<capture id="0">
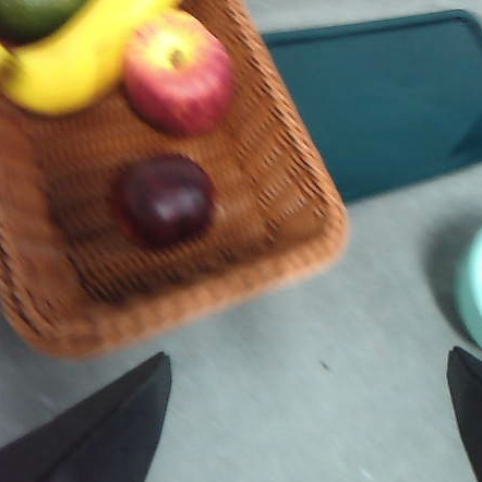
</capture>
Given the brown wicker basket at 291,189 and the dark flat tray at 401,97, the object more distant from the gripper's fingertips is the dark flat tray.
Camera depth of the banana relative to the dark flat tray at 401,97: closer.
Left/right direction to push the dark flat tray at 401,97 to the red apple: left.
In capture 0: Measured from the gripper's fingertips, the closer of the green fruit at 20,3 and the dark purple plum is the dark purple plum.
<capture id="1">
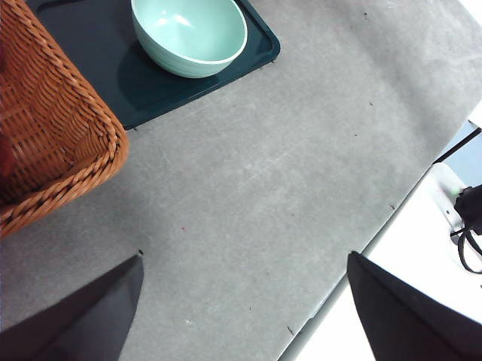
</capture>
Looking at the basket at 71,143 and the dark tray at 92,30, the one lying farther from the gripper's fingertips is the dark tray.
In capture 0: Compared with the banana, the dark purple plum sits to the right in the photo.
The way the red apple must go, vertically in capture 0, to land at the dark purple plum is down.
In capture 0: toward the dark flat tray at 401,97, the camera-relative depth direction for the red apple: farther
